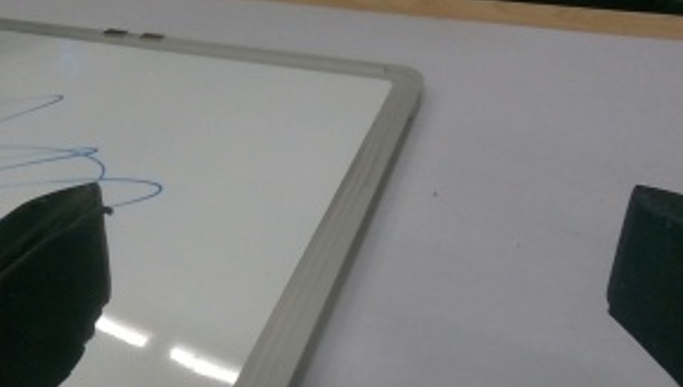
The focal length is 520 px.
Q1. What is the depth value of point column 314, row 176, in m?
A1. 0.245m

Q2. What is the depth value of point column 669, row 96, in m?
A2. 0.301m

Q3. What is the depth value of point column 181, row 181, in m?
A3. 0.244m

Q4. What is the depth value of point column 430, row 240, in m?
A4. 0.219m

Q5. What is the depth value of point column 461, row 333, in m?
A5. 0.186m

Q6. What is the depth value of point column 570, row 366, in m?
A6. 0.176m

